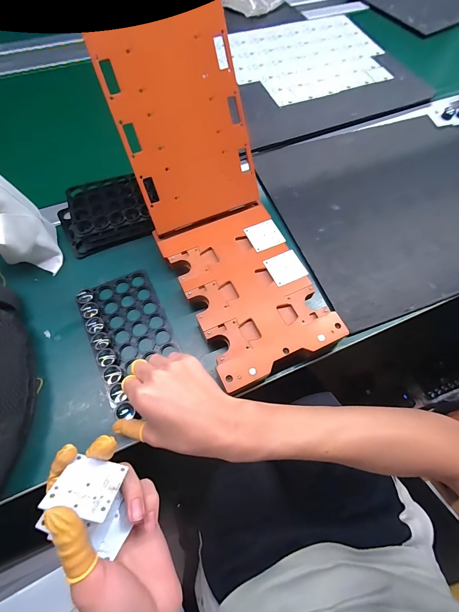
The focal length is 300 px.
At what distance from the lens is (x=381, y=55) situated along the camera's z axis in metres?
0.66

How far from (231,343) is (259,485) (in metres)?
0.26

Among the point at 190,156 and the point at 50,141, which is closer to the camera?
the point at 190,156

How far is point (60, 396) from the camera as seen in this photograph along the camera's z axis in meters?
0.36

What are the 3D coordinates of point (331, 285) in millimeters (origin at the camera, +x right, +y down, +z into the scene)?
(149, -30, 431)

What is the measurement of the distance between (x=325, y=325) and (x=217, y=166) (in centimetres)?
25.4

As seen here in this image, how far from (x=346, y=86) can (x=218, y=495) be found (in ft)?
2.67

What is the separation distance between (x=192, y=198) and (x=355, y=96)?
466 mm

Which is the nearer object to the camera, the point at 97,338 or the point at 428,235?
the point at 97,338

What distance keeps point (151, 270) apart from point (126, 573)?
331mm

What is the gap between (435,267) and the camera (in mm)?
446

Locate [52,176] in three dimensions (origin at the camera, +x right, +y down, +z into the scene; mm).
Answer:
(-536, -393, 896)

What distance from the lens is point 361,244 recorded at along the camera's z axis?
18.36 inches

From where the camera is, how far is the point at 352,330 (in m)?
0.40

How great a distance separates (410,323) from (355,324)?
63.1 centimetres

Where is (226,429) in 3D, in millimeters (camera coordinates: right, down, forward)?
(-3, 115, 275)

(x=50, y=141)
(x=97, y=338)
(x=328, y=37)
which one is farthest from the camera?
(x=50, y=141)

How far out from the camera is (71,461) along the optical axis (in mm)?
230

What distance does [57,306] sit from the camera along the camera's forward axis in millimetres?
403

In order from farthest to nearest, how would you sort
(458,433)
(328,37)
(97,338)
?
(328,37)
(97,338)
(458,433)

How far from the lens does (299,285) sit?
15.46 inches

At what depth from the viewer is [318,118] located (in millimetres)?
574

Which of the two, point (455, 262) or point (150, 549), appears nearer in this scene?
point (150, 549)
